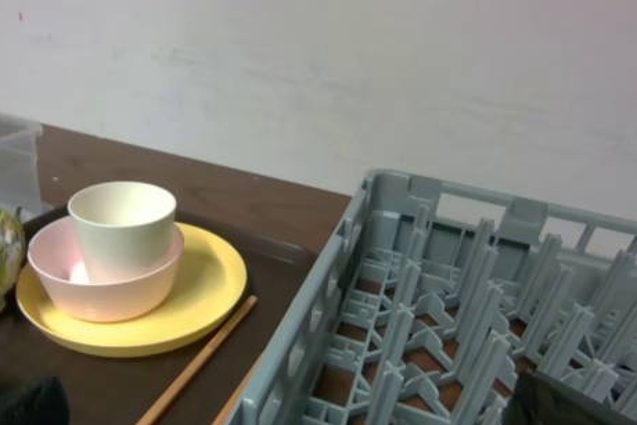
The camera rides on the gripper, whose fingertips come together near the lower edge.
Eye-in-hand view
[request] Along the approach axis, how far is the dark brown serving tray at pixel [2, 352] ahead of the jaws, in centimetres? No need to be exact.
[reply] 18 cm
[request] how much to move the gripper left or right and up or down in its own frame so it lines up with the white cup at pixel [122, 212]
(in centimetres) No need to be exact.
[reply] Left: 13 cm and down: 5 cm
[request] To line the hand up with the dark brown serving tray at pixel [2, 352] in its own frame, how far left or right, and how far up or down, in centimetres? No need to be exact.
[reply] Left: 20 cm and down: 13 cm
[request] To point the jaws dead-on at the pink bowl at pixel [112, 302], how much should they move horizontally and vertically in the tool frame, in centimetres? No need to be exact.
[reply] Left: 12 cm and down: 10 cm
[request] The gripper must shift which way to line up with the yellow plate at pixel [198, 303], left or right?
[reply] Left
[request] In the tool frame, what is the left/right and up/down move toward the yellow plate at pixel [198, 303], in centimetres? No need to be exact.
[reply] Left: 7 cm and down: 13 cm
